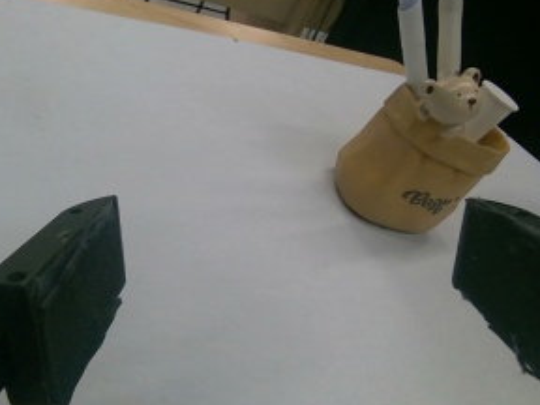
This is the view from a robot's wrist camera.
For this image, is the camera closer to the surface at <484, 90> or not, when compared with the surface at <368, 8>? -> yep
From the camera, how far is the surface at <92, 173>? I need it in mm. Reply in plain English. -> Estimated at 200 millimetres.
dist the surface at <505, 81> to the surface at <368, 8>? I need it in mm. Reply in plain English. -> 534 millimetres
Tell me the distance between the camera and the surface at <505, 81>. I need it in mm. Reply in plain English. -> It's roughly 1204 millimetres from the lens.
